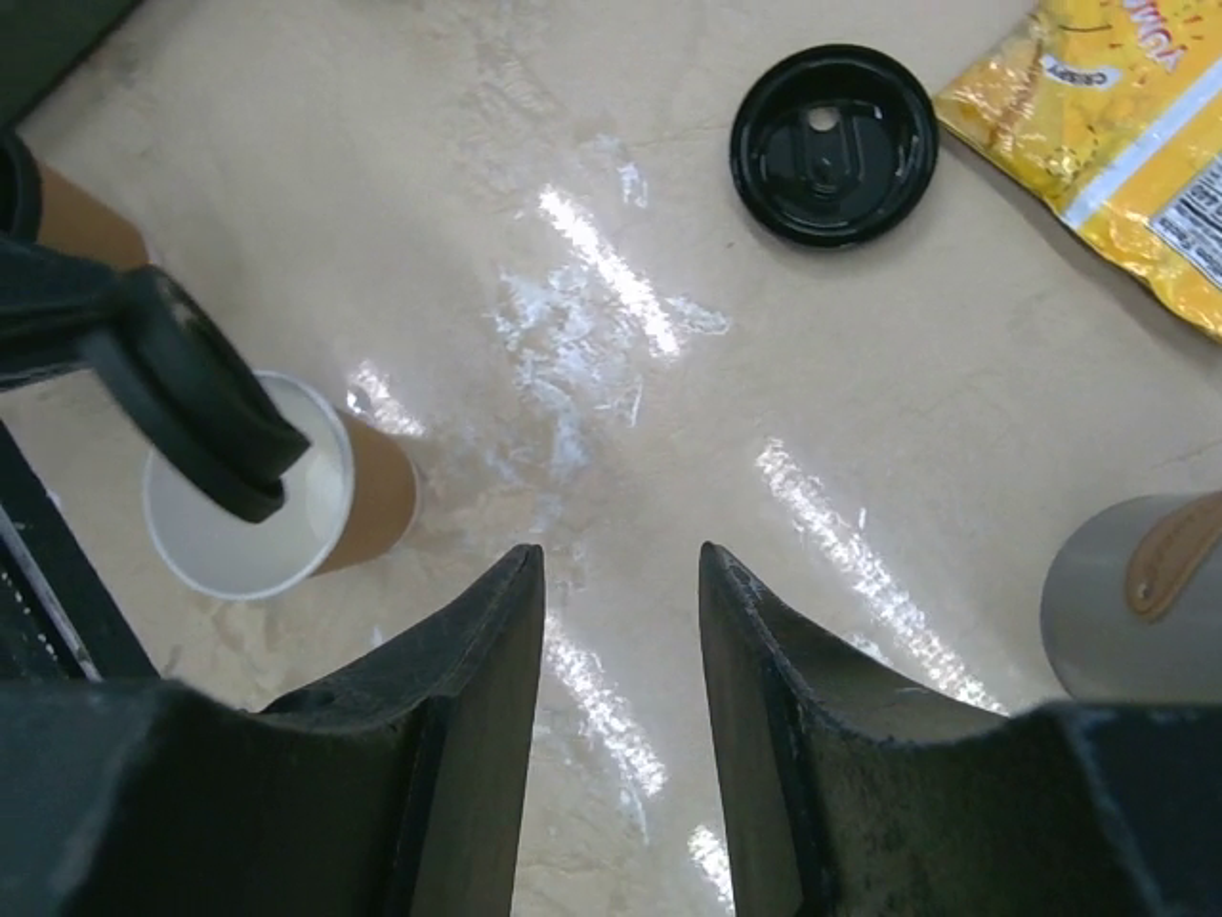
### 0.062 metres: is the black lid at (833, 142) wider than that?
yep

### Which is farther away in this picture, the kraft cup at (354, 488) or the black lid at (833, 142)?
black lid

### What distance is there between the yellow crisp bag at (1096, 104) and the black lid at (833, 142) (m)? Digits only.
0.107

